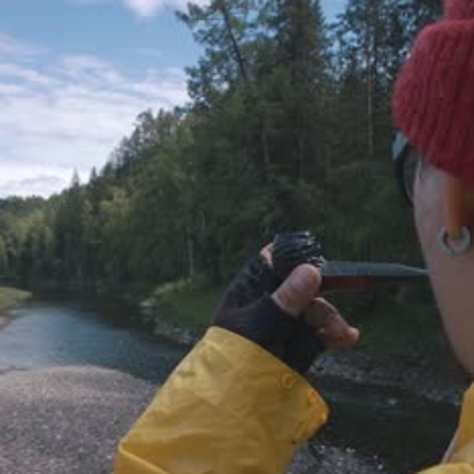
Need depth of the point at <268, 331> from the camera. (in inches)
About 34.5in

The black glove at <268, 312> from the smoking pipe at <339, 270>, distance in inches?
About 3.0in

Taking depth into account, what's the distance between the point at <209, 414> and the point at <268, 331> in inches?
About 3.3in

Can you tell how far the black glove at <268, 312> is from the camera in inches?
About 34.6in

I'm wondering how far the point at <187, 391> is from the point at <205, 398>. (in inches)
About 0.6in

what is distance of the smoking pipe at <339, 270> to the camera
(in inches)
About 35.9in

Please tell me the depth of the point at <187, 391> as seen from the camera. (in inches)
About 33.5in

